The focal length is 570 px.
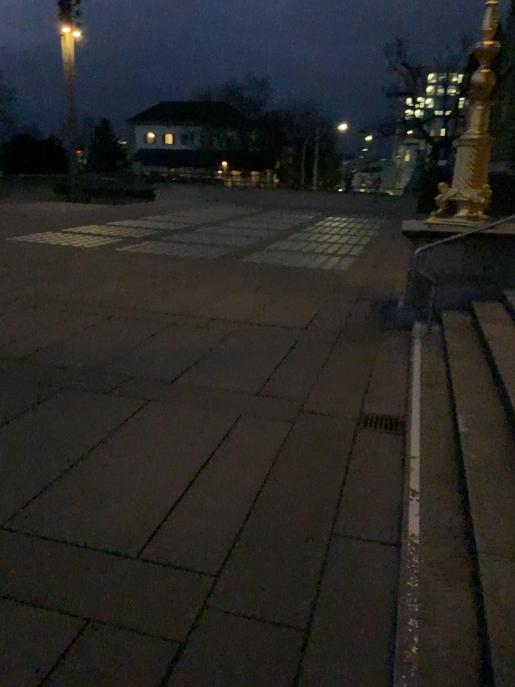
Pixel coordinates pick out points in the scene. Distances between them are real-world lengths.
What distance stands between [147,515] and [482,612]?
1.63 metres

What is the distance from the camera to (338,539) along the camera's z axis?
2820 millimetres

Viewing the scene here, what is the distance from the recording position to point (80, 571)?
2521 millimetres

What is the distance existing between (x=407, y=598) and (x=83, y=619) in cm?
130

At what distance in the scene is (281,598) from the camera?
7.93ft

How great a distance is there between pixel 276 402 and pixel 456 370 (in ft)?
4.78

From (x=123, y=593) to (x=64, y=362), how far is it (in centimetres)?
292

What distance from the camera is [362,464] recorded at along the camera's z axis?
11.7ft

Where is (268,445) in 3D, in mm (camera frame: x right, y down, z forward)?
(78, 722, 3768)

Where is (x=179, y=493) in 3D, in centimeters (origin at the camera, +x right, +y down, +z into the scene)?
(-42, 87, 316)

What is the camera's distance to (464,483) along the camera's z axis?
3.00 m

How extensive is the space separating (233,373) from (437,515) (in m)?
2.51

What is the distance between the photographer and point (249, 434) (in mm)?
3900

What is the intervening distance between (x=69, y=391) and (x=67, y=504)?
5.16ft

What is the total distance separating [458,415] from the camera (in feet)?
12.4

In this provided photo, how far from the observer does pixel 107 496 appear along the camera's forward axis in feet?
10.2

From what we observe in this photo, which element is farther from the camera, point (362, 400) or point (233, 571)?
point (362, 400)

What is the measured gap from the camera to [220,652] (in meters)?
2.13

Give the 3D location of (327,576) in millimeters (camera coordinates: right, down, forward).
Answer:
(316, 1077, 2555)
